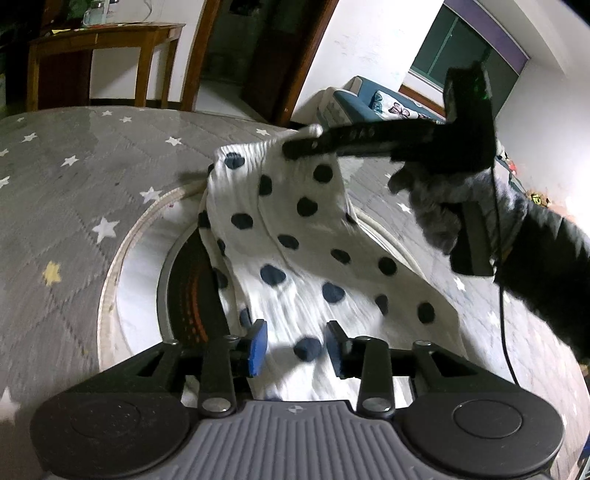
- Does the camera see point 329,41 from a shorter distance than point 460,94? Write 1 for yes and 0 for no.
- 0
- Point 481,199 — depth?
- 7.3 inches.
- Please determine how far apart point 460,94 and point 398,185 are.
- 3.9 inches.
- What's the 3D distance point 260,105 to point 481,199?
- 97.2 inches.
- Using depth, how far is point 329,41 from point 166,97?
- 49.8 inches.
